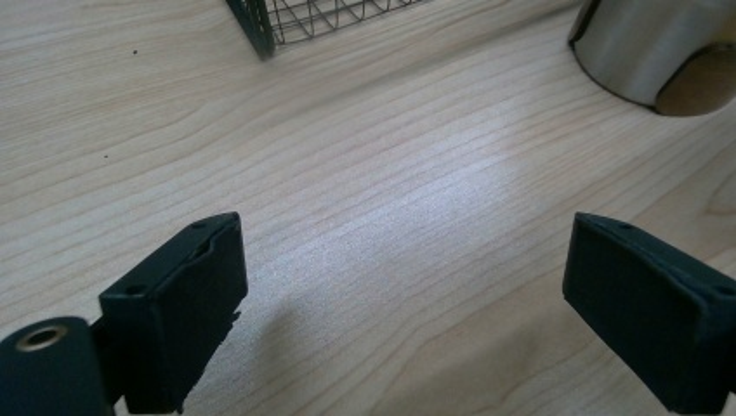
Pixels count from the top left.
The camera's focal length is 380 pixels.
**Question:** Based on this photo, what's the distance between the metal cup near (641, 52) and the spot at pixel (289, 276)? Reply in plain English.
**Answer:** The Euclidean distance from the metal cup near (641, 52) to the spot at pixel (289, 276) measures 15 centimeters.

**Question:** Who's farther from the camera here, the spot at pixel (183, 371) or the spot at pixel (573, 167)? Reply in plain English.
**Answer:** Between the spot at pixel (183, 371) and the spot at pixel (573, 167), the more distant from the lens is the spot at pixel (573, 167).

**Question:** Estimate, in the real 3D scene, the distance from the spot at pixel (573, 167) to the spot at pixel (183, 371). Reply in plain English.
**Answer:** distance from the spot at pixel (573, 167) to the spot at pixel (183, 371) is roughly 13 centimeters

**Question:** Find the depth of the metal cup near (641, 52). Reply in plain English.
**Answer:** The camera sees the metal cup near (641, 52) at a depth of 14 centimeters.

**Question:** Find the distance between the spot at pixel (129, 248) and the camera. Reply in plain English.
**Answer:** From the look of it, the spot at pixel (129, 248) is 12 centimeters from the camera.

